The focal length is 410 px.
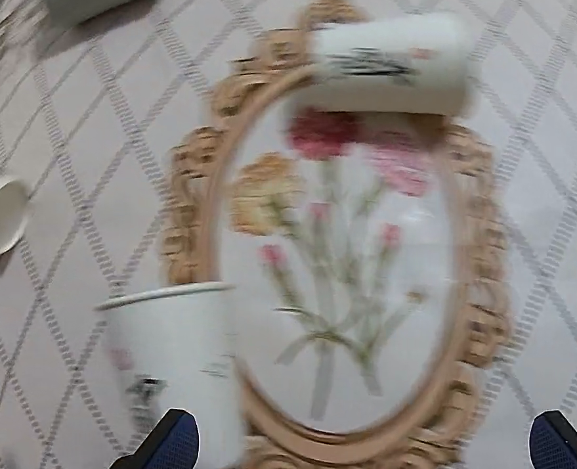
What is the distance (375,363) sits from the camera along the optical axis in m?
0.218

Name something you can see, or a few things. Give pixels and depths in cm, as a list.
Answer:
- upright white paper cup (176, 365): 16.5 cm

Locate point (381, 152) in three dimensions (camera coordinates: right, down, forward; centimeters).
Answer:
(5.8, -5.4, 25.2)

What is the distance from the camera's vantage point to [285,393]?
0.218m

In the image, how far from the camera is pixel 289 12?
0.958ft

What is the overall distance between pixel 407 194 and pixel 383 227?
0.027m

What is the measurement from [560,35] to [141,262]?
0.391 metres

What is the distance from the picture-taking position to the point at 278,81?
27.3 cm

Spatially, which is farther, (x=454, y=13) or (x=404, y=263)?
(x=454, y=13)

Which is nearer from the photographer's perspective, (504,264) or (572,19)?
(504,264)

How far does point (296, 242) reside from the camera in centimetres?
24.0

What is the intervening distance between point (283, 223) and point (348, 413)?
0.386ft

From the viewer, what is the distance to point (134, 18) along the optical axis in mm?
308

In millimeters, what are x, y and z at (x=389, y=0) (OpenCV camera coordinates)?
(73, -198, 291)

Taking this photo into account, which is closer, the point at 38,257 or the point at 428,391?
the point at 428,391

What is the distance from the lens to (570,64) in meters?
0.268

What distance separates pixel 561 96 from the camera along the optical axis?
0.849 ft

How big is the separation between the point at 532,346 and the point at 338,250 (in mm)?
137
